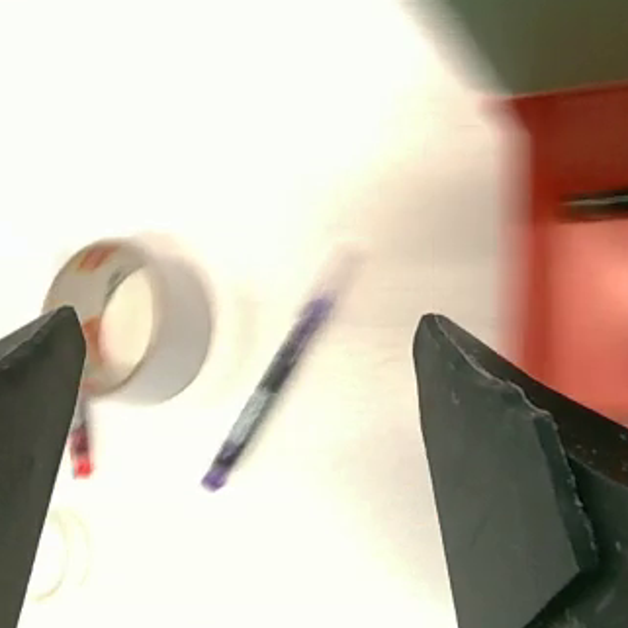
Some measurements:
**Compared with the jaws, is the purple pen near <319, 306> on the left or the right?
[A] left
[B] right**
[B]

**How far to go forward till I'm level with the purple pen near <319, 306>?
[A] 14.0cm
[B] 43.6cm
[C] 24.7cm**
[A]

